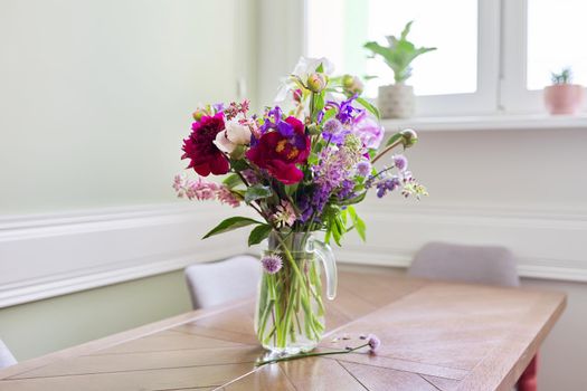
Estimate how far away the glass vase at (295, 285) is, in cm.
124.6
